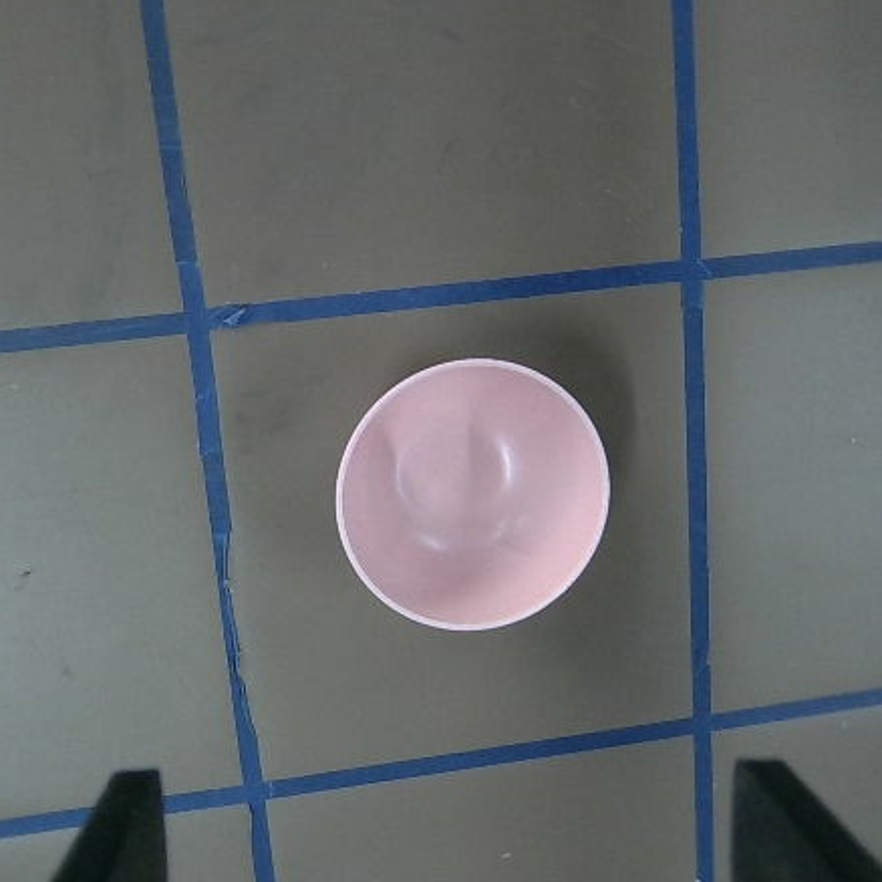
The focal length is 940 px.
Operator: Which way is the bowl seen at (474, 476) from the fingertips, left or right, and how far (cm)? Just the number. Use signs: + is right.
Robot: 3.4
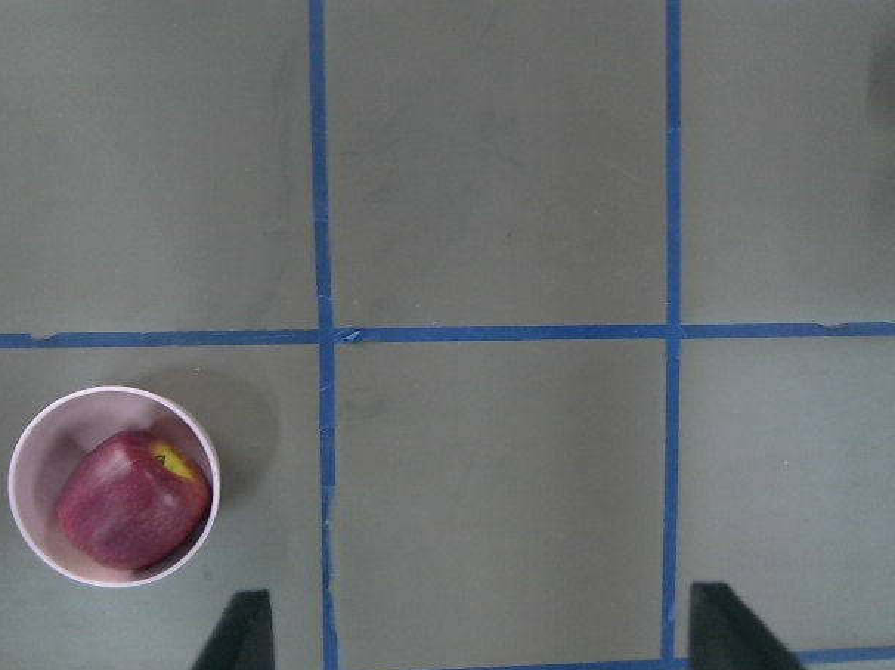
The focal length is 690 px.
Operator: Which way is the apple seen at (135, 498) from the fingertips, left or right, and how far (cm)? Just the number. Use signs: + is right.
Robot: -17.2
